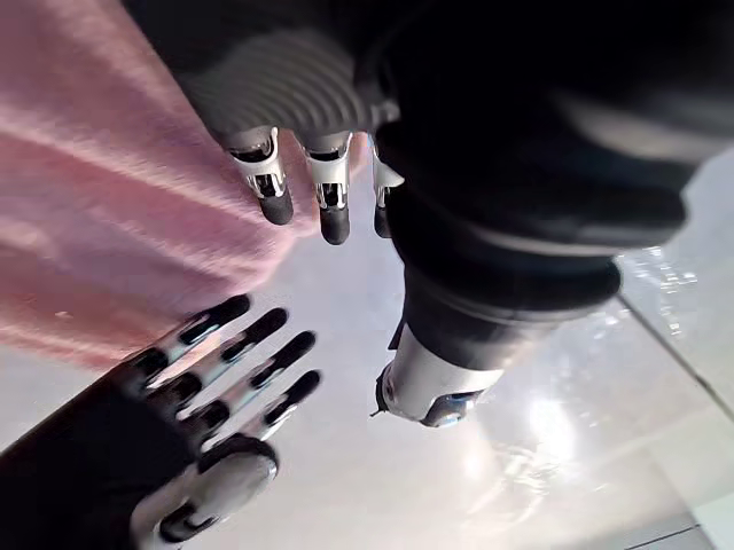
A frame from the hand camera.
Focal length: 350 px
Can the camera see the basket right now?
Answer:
no
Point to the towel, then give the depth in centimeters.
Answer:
<103, 230>, 19 cm
